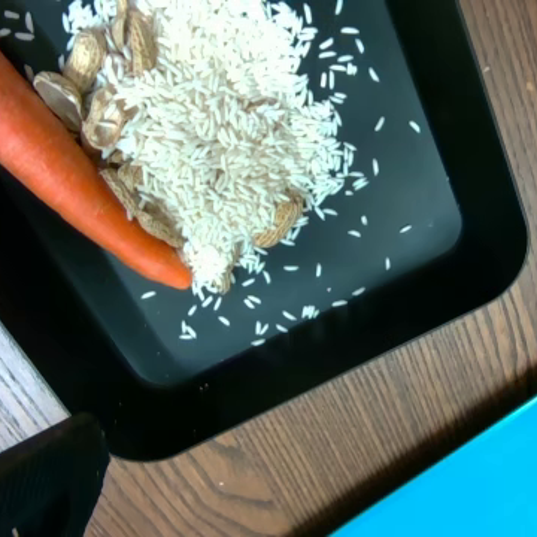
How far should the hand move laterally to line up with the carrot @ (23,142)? 0.106 m left.
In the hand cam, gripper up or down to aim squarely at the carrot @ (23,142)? Up.
